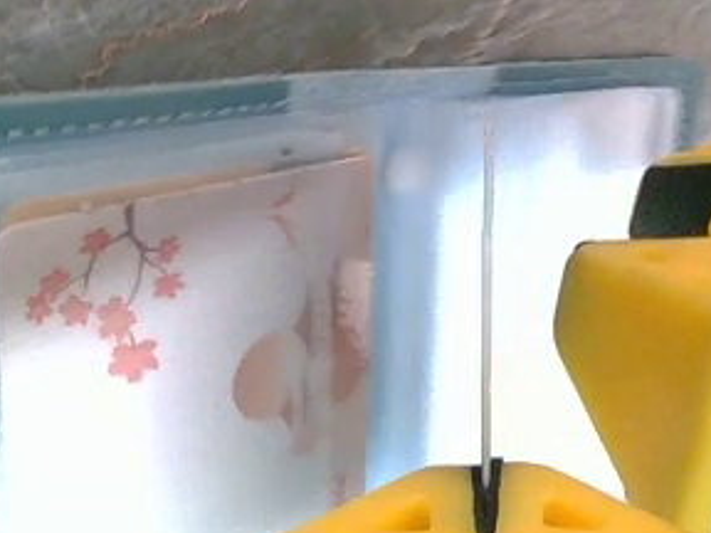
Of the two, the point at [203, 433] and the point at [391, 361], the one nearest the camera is the point at [203, 433].
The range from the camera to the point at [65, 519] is 0.12 metres.
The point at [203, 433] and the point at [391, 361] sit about 0.03 metres from each other.
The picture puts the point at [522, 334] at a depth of 0.17 metres.
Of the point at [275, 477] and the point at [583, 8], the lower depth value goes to the point at [275, 477].
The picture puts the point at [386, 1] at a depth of 0.14 metres.
